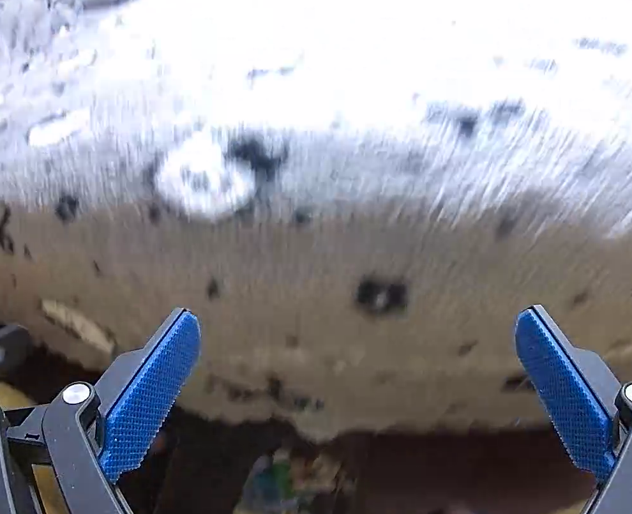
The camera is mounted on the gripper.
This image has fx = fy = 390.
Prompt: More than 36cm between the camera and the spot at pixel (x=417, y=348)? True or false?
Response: False

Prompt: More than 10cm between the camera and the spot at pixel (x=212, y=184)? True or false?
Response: True

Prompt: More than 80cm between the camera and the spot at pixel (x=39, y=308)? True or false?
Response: False

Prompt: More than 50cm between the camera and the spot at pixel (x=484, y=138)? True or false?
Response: False

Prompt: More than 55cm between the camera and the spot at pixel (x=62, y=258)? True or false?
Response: False

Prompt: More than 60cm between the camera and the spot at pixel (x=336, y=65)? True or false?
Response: False

